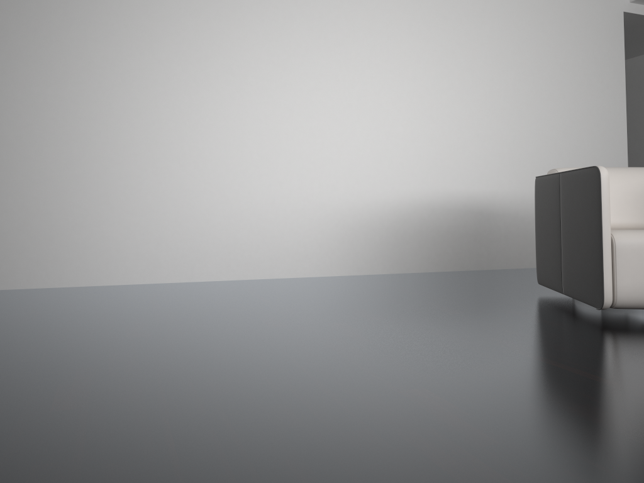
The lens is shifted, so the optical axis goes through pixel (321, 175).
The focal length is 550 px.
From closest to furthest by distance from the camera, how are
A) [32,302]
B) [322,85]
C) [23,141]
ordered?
1. [32,302]
2. [23,141]
3. [322,85]

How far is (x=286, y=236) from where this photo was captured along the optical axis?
3772 millimetres

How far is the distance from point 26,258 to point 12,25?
137 centimetres

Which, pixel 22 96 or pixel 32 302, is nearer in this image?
pixel 32 302

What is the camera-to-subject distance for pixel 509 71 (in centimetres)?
452

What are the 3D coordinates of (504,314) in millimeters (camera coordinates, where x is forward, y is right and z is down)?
(2476, 814, 625)

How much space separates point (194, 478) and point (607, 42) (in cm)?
511

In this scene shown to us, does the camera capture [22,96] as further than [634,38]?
No

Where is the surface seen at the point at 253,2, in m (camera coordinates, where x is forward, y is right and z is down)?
(3.78, -0.47, -1.18)

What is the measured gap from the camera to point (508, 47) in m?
4.52

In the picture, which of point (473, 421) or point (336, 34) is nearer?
point (473, 421)

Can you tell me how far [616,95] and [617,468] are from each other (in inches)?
181

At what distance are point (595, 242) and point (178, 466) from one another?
1984 millimetres

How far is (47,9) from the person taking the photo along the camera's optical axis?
3328mm

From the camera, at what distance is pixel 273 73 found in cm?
381

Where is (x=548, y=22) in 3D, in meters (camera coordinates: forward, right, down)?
(4.69, 1.92, -1.29)

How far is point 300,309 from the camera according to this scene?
8.46 ft

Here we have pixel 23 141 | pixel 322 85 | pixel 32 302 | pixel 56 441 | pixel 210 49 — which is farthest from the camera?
pixel 322 85

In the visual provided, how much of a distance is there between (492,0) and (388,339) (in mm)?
3407

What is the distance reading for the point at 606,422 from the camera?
4.00 feet

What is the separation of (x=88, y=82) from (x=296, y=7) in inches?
58.3

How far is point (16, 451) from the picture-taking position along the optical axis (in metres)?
1.06

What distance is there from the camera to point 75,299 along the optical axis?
2836 mm
